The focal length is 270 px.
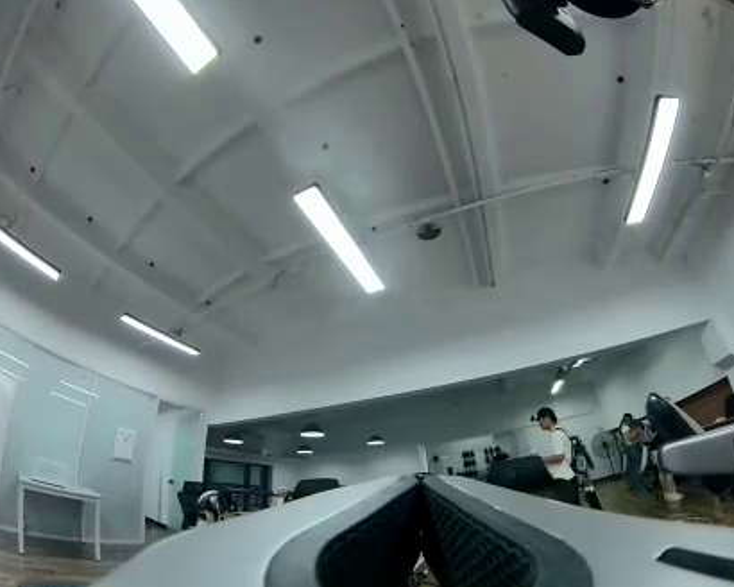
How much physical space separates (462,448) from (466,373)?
2.474 metres

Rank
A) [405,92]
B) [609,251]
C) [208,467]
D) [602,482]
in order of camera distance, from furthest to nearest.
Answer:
[208,467] → [602,482] → [609,251] → [405,92]

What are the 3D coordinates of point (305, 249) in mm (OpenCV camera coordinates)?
(-802, -573, 3593)

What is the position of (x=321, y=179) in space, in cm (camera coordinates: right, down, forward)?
(-48.7, -116.9, 279.4)

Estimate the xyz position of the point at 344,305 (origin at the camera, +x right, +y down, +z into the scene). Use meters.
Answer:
(-0.373, 0.188, 4.526)

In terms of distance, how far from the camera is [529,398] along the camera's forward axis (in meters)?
4.300

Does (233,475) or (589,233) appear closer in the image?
(589,233)

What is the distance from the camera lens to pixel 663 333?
203.9cm

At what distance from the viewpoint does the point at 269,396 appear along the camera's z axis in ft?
14.332

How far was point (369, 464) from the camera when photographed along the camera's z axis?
466.2 cm

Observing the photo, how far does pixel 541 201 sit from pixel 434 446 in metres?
4.641

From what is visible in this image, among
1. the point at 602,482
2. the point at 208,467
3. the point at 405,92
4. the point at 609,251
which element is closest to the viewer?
the point at 405,92

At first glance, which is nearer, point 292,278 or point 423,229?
point 423,229

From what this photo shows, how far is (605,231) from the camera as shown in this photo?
2.580 metres

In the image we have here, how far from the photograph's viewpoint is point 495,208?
258.6cm

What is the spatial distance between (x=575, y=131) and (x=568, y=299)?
79.59 inches

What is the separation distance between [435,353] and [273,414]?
284.1 cm

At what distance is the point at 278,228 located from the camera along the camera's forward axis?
3364 millimetres

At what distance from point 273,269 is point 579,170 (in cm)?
395.6

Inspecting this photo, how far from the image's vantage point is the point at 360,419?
526.0cm

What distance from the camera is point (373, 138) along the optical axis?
94.87 inches

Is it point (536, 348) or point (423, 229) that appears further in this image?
point (536, 348)

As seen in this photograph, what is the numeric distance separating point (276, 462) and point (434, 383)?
4.365 meters
